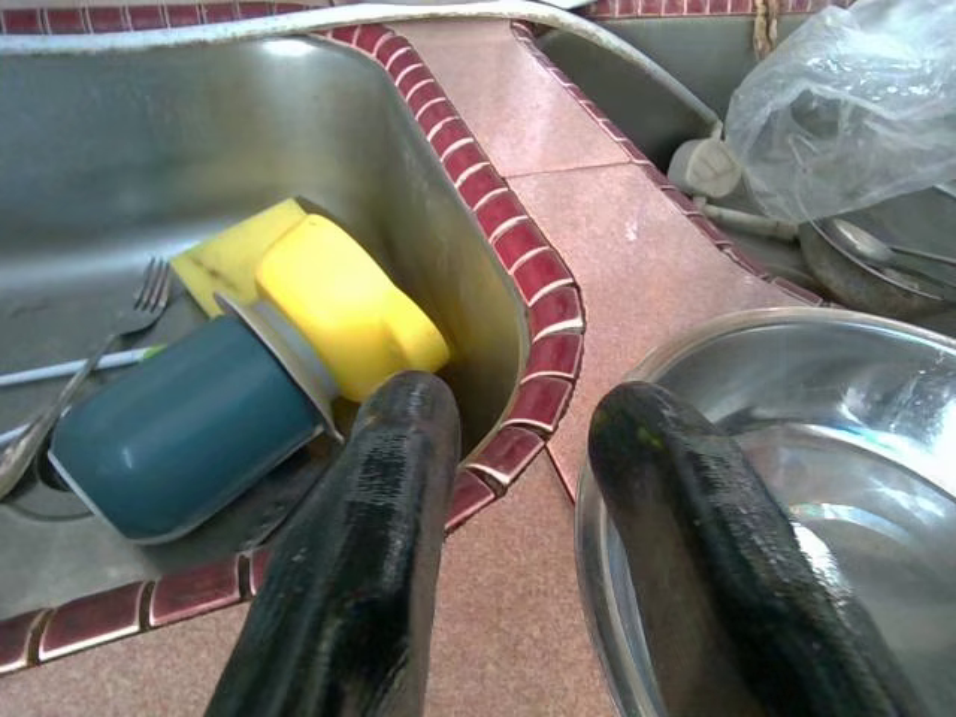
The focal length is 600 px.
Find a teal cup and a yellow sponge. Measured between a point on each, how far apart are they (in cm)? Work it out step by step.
Teal cup: pixel (181, 433), depth ≈ 26.0 cm
Yellow sponge: pixel (366, 329), depth ≈ 28.4 cm
Offset in the image plane ≈ 8.9 cm
Depth offset = 28.4 - 26.0 = 2.4 cm
Straight-line distance = √(offset in the image plane² + depth offset²) = √(8.9² + 2.4²) = 9.2 cm
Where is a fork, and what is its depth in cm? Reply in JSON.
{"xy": [151, 299], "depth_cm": 39.3}
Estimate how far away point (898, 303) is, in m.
0.430
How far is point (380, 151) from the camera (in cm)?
34.8
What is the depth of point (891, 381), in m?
0.152
